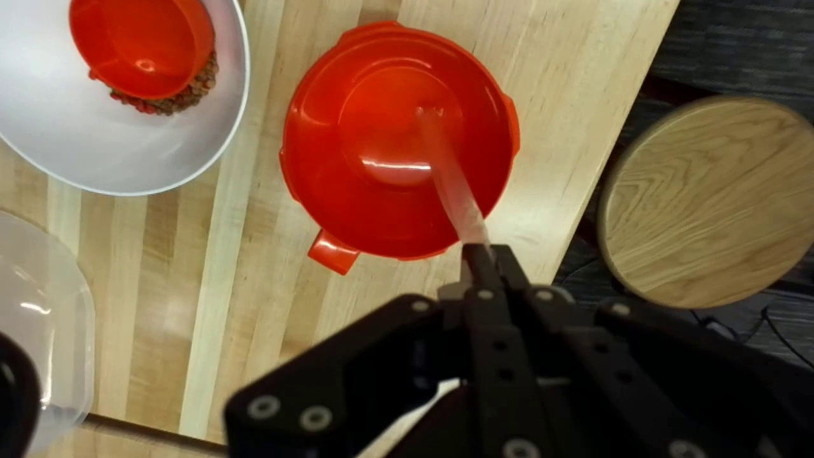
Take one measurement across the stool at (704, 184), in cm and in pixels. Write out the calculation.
Physical size ≈ 33.6 cm
Opposite edges: (704, 94), (704, 307)
Size in the image = 307 - 94 = 213 px
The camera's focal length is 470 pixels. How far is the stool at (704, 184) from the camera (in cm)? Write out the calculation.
Depth = focal length × physical size / size in the image = 470 × 33.6 / 213 = 74.1 cm
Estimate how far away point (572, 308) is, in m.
0.124
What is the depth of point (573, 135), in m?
0.354
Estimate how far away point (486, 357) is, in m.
0.094
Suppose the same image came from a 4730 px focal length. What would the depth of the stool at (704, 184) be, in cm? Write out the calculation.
Depth = focal length × physical size / size in the image = 4730 × 33.6 / 213 = 746.1 cm
